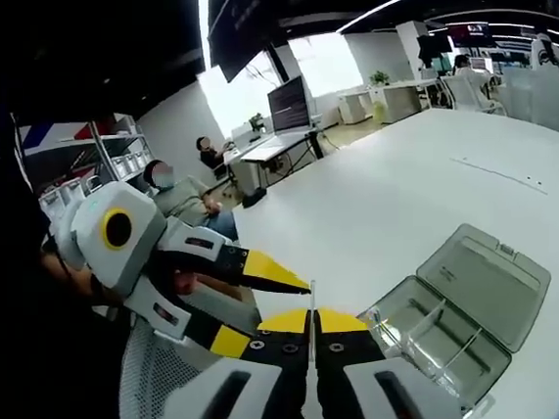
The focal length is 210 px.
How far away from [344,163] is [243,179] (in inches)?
86.66

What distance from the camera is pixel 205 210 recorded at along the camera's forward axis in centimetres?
144.2

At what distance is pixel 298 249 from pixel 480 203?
15.04 inches

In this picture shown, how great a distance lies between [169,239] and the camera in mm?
157

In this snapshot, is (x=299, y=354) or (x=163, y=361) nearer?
(x=299, y=354)

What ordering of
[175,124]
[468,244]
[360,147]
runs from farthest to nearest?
[175,124] → [360,147] → [468,244]

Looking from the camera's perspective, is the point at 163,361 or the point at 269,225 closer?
the point at 163,361

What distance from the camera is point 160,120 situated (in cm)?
386.1

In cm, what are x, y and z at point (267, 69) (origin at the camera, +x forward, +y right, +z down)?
(395.1, -36.3, -319.3)

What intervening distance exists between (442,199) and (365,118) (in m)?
5.016

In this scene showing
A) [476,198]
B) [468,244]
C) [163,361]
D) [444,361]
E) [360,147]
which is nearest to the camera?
[444,361]

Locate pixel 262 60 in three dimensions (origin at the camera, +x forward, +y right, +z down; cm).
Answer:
(385.5, -48.9, -340.8)

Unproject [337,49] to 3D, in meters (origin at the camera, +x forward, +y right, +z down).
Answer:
(4.099, 1.347, -4.234)

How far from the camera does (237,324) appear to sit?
0.916ft

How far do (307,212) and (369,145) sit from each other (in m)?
0.436

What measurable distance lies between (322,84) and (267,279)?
5.441 meters

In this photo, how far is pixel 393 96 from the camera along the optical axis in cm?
332.8

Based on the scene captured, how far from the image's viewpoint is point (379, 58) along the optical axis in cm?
417.1

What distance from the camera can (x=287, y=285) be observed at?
0.134m

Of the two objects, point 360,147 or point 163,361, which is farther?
point 360,147

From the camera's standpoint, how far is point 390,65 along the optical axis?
13.937 ft

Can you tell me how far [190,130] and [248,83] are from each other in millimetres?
1630

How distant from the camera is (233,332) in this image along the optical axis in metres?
0.111
